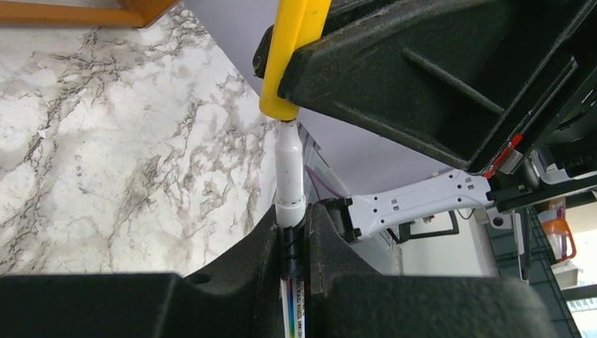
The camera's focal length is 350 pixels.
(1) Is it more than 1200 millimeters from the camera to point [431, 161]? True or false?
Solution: false
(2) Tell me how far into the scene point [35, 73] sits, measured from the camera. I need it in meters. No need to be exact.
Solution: approx. 0.36 meters
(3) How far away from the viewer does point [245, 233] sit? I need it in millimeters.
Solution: approx. 539 millimeters
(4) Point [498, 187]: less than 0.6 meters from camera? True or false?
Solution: true
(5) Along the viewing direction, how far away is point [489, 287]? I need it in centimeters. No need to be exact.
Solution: approx. 3 centimeters
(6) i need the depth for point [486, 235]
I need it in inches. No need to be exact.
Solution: approx. 94 inches
